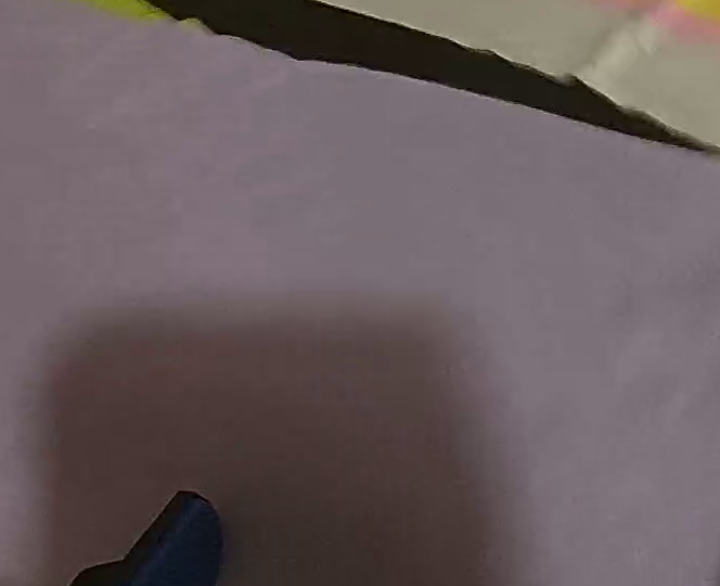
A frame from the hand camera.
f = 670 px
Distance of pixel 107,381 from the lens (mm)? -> approx. 144 mm
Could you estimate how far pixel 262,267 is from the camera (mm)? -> approx. 156 mm
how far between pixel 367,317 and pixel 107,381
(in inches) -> approx. 2.4 in
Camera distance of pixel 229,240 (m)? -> approx. 0.164 m
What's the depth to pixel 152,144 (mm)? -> approx. 199 mm
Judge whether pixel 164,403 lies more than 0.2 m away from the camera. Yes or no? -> no
